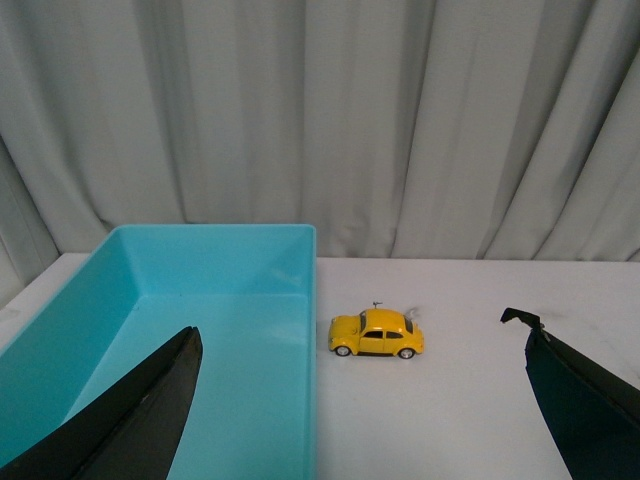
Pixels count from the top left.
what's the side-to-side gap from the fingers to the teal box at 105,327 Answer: Left: 248 mm.
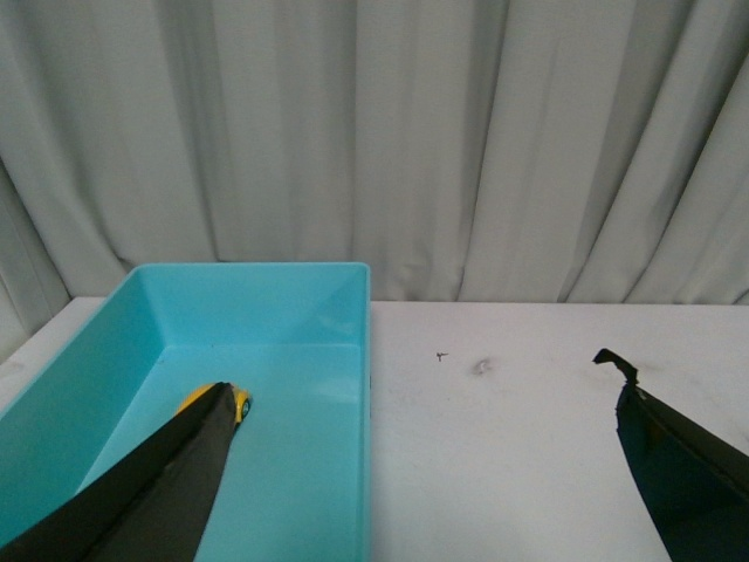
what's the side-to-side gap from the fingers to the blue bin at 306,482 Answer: Left: 64 mm.
